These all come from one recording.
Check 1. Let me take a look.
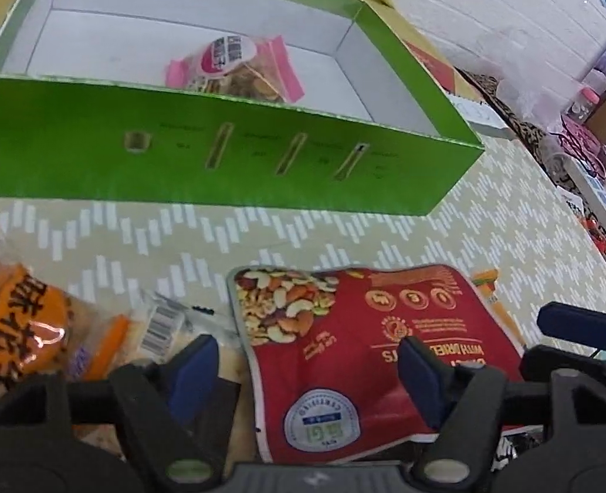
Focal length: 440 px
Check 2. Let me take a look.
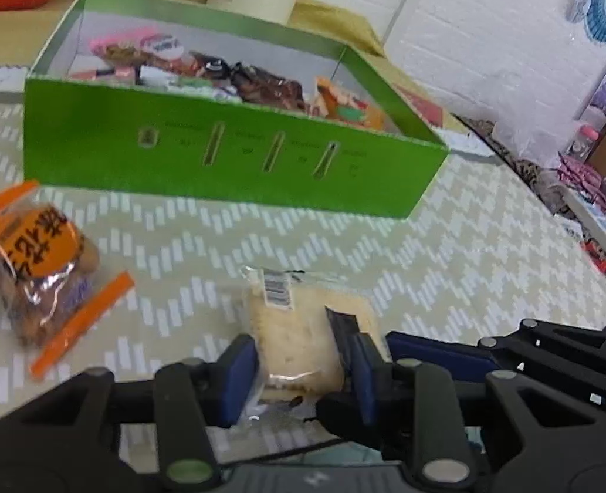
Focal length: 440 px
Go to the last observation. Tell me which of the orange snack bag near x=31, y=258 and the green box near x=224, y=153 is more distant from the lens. the green box
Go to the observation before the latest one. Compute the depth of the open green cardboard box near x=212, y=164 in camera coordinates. 0.20 metres
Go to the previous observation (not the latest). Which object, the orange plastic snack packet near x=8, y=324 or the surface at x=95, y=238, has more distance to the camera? the surface at x=95, y=238
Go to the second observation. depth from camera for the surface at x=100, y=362 0.17 metres
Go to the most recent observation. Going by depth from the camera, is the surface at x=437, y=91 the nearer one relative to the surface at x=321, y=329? no
